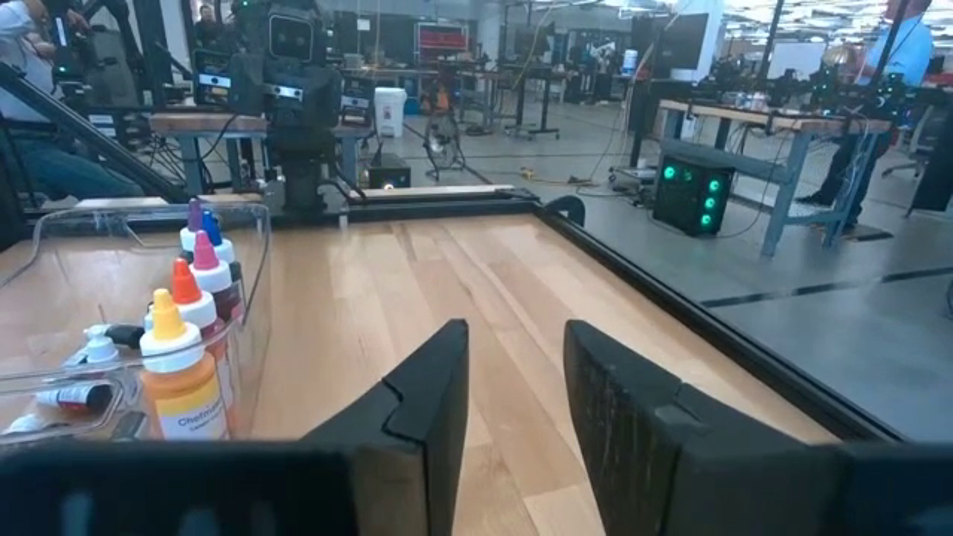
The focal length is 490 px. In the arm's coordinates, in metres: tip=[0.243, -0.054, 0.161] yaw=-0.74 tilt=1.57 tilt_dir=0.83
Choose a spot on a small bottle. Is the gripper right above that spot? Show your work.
Small bottle: at (180, 378)
Spot straight below the gripper: below the picture
Error right in the picture ≈ -0.156 m
Error up in the picture ≈ 0.111 m
Picture right, in the arm's axes = (cos(yaw), sin(yaw)) = (cos(-0.74), sin(-0.74)) = (0.738, -0.674)
Picture up, in the arm's axes = (-sin(yaw), cos(yaw)) = (0.674, 0.738)
Move = error right × picture right + error up × picture up = -0.156 × (0.738, -0.674) + 0.111 × (0.674, 0.738) = (-0.040, 0.187) m
New position = tip + move = (0.243, -0.054) + (-0.040, 0.187) = (0.203, 0.133) m
Length of the move = √((-0.040)² + 0.187²) = 0.191 m
Lined up (within 0.02 m)? 0.191 ≥ 0.02, so no
